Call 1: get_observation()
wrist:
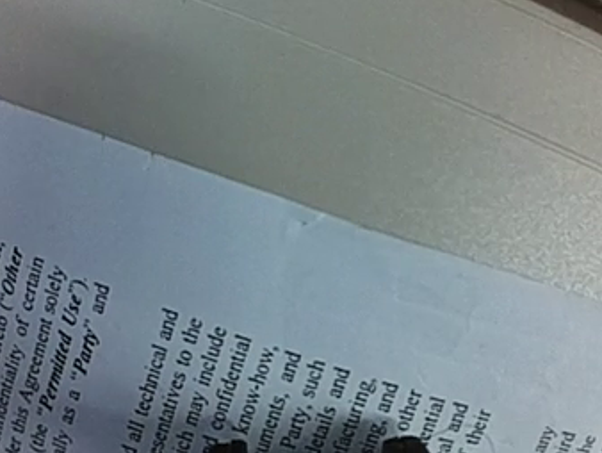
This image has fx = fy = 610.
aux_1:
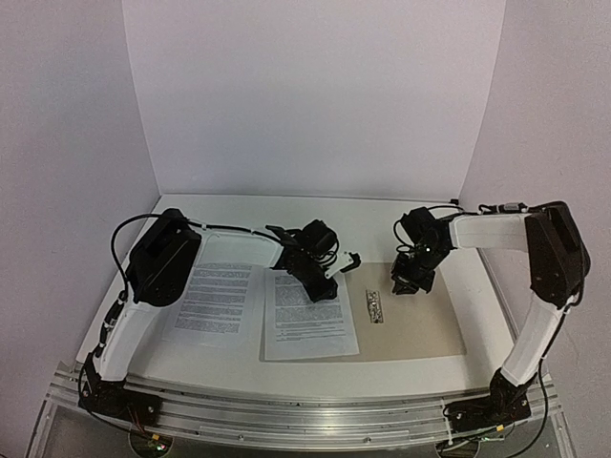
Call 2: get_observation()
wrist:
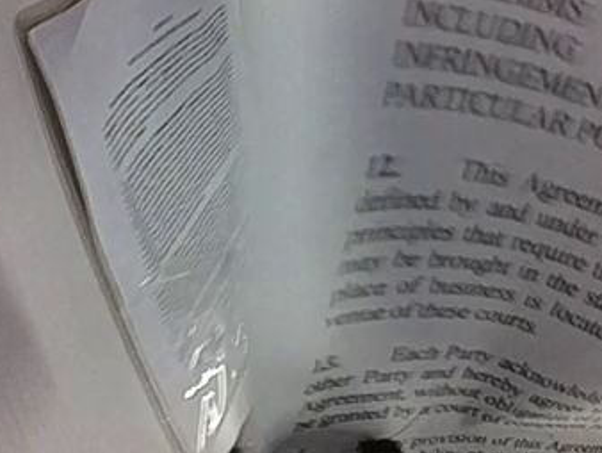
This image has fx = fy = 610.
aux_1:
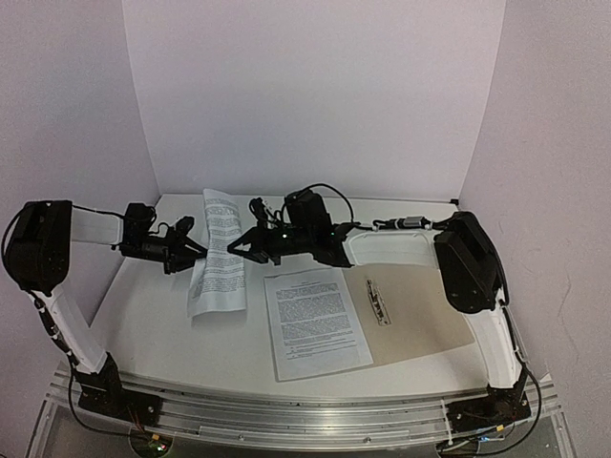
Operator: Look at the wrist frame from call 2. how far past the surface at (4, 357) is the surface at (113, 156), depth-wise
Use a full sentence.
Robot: The surface at (113, 156) is farther from the camera than the surface at (4, 357) by 6.8 centimetres.
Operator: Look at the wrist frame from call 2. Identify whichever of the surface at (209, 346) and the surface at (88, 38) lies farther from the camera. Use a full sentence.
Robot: Between the surface at (209, 346) and the surface at (88, 38), the greater distance from the camera belongs to the surface at (209, 346).
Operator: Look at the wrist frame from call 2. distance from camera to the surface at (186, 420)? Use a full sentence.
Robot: Measured from the camera, the surface at (186, 420) is 37.2 centimetres away.
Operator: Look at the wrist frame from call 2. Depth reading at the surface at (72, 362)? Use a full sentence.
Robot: Relative to the camera, the surface at (72, 362) sits at a depth of 25.8 centimetres.
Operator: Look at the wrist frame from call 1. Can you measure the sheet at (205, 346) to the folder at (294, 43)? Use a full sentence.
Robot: The straight-line distance between the sheet at (205, 346) and the folder at (294, 43) is 5.3 centimetres.
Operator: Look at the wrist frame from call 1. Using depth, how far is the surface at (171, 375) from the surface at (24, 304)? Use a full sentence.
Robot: The 3D distance between the surface at (171, 375) and the surface at (24, 304) comes to 3.0 centimetres.
